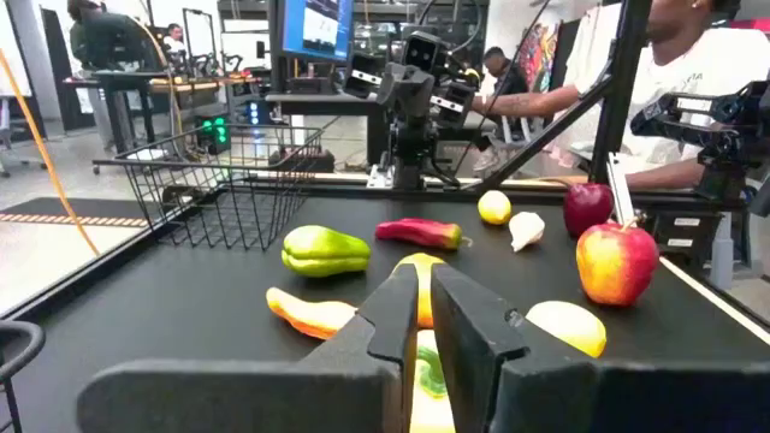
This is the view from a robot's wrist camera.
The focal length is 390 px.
For a person standing opposite the camera and facing it, which side of the red chili at <424, 232> is the yellow lemon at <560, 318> on from their point of view, right or left?
Left

If the two vertical halves of the frame changed places, would the yellow lemon be found to the left of the centre line?
Yes

To bring the camera into contact with one of the yellow lemon or the red chili at <424, 232>, which needs less travel?
The yellow lemon

Were the photo printed and hung upside down on a wall, which of the red chili at <424, 232> or the yellow lemon would be seen nearer the floor?
The red chili

